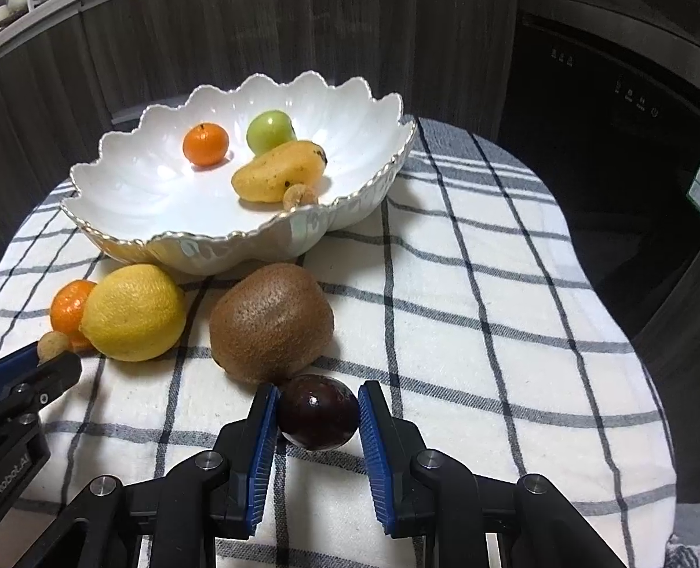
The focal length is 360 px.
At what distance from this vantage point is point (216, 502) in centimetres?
6.1

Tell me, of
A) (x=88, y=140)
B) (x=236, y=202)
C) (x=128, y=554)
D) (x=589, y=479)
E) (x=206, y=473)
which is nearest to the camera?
(x=128, y=554)

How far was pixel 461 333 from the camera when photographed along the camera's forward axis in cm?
20.2

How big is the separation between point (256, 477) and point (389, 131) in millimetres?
269

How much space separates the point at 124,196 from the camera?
26.9 centimetres

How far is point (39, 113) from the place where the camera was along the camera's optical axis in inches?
24.85

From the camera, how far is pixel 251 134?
29.9 cm

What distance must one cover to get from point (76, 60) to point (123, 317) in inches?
35.71

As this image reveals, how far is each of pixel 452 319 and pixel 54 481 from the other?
25.3 centimetres

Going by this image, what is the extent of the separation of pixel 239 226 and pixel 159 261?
0.086 meters

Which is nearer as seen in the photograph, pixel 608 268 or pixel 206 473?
pixel 206 473

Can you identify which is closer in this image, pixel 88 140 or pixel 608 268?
pixel 608 268

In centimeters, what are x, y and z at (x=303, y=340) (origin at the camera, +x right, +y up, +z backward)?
(-2.1, -2.5, -15.8)

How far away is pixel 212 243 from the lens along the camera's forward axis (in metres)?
0.168

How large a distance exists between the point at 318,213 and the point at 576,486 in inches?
7.75

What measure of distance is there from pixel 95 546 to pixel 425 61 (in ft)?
2.884

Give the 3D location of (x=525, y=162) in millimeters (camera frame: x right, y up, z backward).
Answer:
(381, 262, -675)

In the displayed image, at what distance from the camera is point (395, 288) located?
226mm

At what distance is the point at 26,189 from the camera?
75.3 centimetres

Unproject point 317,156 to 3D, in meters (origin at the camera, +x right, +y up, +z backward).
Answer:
(-0.024, 0.100, -0.265)

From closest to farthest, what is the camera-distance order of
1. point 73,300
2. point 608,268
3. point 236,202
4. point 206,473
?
point 206,473
point 73,300
point 236,202
point 608,268

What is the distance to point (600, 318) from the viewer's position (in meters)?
0.208
